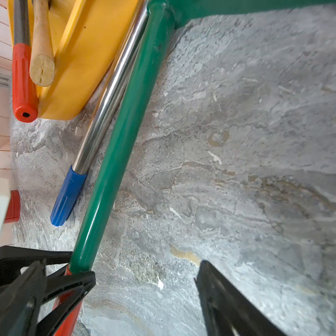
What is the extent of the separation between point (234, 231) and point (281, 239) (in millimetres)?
26

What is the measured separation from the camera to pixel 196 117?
0.17 metres

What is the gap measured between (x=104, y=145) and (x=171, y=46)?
0.13m

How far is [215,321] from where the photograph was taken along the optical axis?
0.301 feet

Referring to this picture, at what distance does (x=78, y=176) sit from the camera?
250 mm

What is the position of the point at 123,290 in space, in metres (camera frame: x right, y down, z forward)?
(-0.052, 0.132, 0.213)

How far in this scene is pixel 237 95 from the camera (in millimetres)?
148

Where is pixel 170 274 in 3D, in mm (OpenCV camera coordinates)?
(1, 90, 178)

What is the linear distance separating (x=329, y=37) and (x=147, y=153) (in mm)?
137

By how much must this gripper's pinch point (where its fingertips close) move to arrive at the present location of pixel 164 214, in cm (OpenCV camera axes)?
(1.8, -0.9, 8.9)

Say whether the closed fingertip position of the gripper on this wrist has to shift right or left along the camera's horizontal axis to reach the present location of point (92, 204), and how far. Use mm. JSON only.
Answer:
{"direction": "left", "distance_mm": 47}

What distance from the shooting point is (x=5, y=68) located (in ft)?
1.96

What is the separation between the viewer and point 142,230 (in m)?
0.20

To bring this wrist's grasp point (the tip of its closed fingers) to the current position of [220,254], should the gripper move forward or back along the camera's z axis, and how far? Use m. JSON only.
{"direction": "forward", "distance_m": 0.061}

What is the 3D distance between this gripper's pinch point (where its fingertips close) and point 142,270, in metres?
0.12

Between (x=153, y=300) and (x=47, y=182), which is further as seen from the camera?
(x=47, y=182)

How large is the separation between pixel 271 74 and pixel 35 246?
50.8cm

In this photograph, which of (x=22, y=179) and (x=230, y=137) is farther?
(x=22, y=179)

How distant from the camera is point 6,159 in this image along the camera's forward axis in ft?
1.93

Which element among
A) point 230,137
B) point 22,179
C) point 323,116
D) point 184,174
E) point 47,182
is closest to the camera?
point 323,116

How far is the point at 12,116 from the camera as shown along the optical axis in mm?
559

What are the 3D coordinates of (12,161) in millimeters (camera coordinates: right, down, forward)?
(-531, -21, 542)

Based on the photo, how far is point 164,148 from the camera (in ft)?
0.60

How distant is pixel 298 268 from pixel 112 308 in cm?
20.0

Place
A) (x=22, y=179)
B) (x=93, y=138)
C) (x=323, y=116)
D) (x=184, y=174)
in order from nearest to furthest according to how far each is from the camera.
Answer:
(x=323, y=116) → (x=184, y=174) → (x=93, y=138) → (x=22, y=179)

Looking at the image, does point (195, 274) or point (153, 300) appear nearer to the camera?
point (195, 274)

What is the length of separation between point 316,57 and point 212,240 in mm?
122
